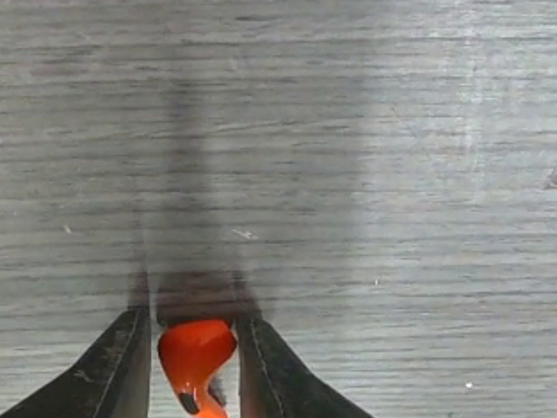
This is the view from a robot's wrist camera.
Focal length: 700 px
Work out how far the spot at pixel (x=164, y=408) is from the camera's viewpoint. Answer in millimetres. Return JSON.
=> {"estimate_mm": 158}
Tell me how far into the scene the spot at pixel (x=120, y=187) sits, measured from the camera. Answer in millimetres. Return JSON.
=> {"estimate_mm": 131}
Which is at less depth: the spot at pixel (x=47, y=299) or the spot at pixel (x=282, y=16)? Return JSON.
=> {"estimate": "spot at pixel (x=282, y=16)"}
How far back from the lens is the spot at pixel (x=57, y=114)? Answer in millimetres. Return JSON.
=> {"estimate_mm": 123}
How far from the camera would you say the spot at pixel (x=299, y=205) is? Answer in millimetres. Return JSON.
=> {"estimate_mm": 136}
What distance is the spot at pixel (x=550, y=25) from the camera at? Answer in millimetres. Return JSON.
=> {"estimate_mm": 125}
Please give distance of the spot at pixel (x=550, y=25) from the spot at pixel (x=282, y=16). Answer in millimetres. Return JSON.
=> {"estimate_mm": 46}
